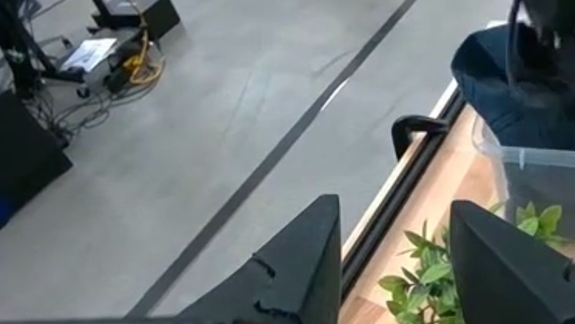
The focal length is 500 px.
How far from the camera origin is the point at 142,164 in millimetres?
2423

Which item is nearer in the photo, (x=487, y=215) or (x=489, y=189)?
(x=487, y=215)

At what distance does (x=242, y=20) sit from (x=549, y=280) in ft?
11.000

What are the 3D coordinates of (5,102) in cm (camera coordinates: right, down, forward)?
(-122.3, -26.5, 234.7)

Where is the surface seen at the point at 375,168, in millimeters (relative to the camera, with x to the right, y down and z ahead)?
(340, 26, 1900)

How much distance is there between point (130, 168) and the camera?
243.5 centimetres

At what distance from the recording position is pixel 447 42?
2356 millimetres

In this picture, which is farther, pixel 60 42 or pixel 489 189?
pixel 60 42

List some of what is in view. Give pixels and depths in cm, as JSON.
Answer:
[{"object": "dark blue hat", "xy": [555, 104], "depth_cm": 42.8}]

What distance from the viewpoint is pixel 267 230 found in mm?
1853

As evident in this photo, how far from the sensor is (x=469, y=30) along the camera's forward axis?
2377 millimetres

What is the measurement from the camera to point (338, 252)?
3.73 inches

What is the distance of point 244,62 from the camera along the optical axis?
285.0cm

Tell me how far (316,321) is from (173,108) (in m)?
2.715

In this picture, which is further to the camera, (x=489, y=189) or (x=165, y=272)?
(x=165, y=272)

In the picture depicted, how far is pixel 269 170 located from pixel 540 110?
66.42 inches

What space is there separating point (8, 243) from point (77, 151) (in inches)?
22.10

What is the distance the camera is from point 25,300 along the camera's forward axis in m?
2.028
